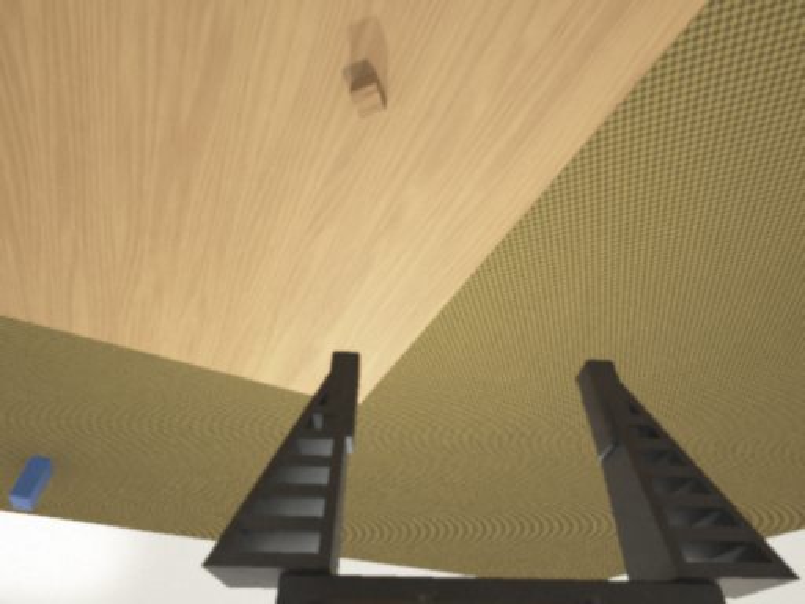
**Question:** Could you estimate how far the cube near (x=368, y=95) is from the camera?
**Answer:** 33.1 cm

**Question:** Hey, is the spot at pixel (x=458, y=68) within 14 cm of your fingertips right now? Reply YES or NO.
**Answer:** NO

**Question:** Left or right: where is the cube near (x=368, y=95) relative to the jaws?
**Answer:** left

**Question:** Which way should the end effector shift to line up with the spot at pixel (x=107, y=47), left or right?
**Answer:** left

**Question:** Straight-line distance, gripper fingertips to the spot at pixel (x=456, y=195)?
**Answer:** 30.5 cm

**Question:** How deep is the spot at pixel (x=107, y=47) relative to the fingertips, in the gripper's pointing direction?
**Answer:** 27.7 cm

